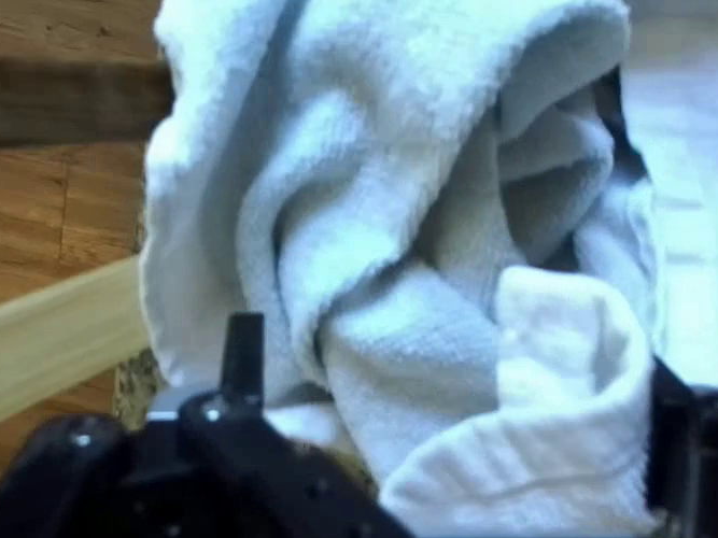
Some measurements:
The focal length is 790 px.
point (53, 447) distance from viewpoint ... 10.6 centimeters
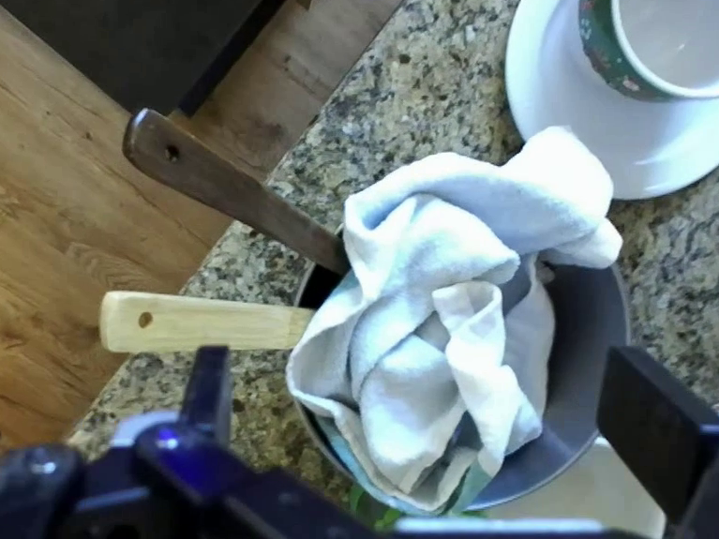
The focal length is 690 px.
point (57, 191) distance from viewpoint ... 130.7 centimeters
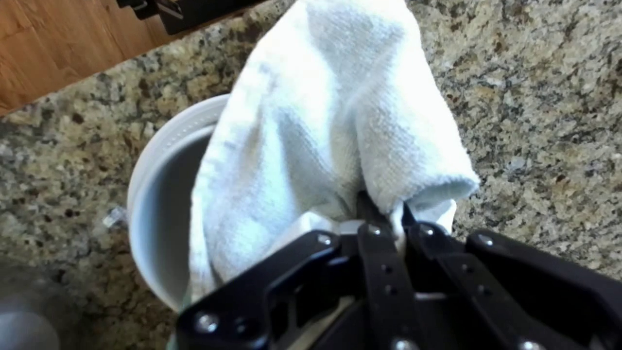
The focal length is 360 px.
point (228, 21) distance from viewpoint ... 23.5 centimeters
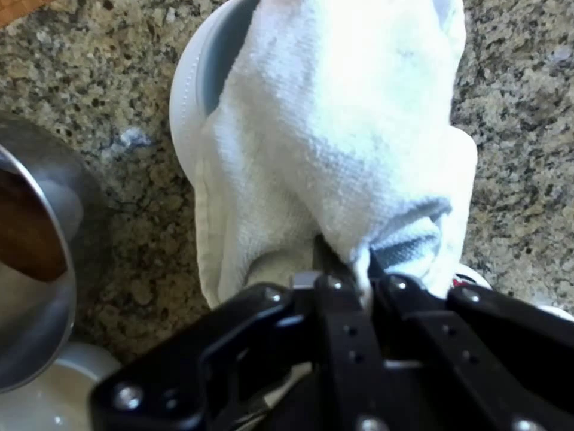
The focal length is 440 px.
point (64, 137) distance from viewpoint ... 35.1 centimeters
